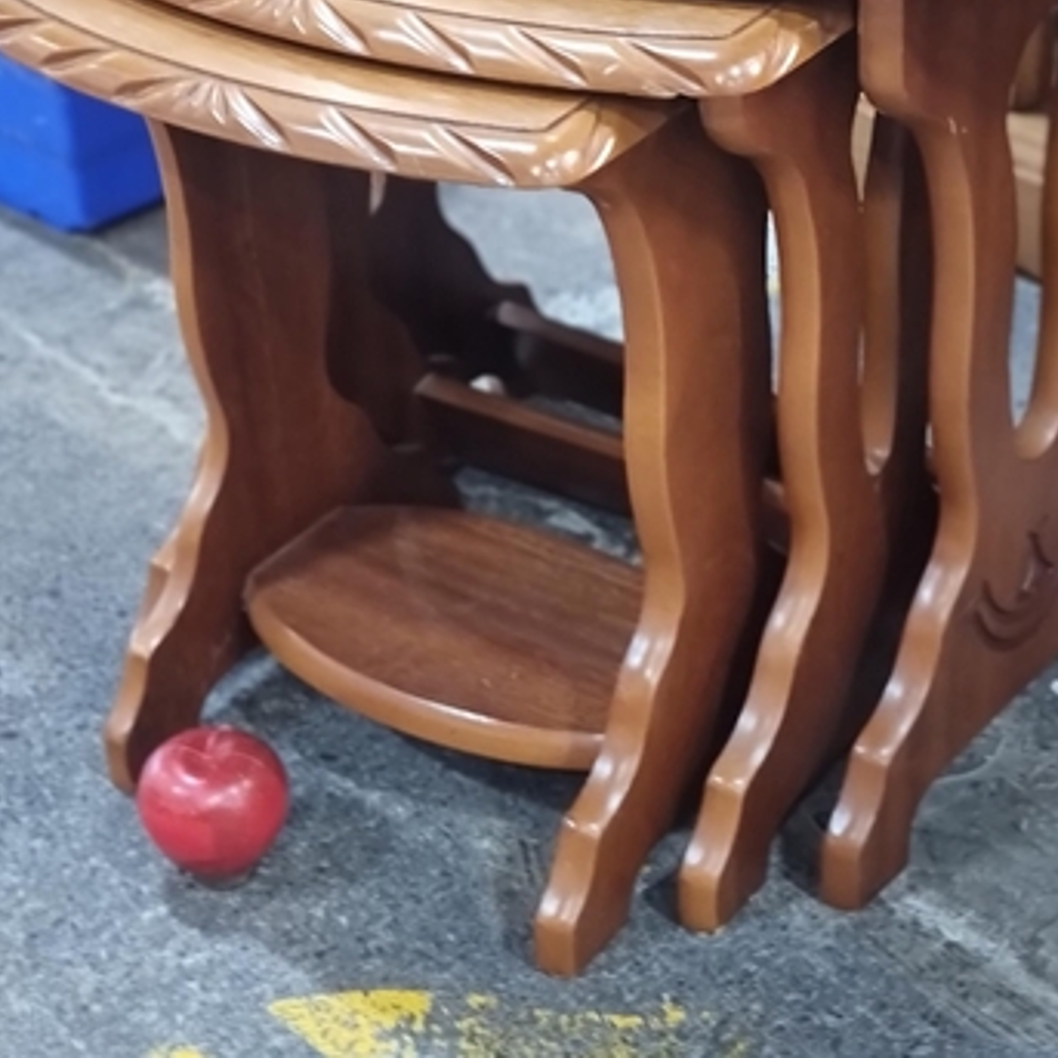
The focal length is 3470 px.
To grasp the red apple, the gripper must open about 0.07 m.
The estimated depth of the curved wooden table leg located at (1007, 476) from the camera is 1.71 m.
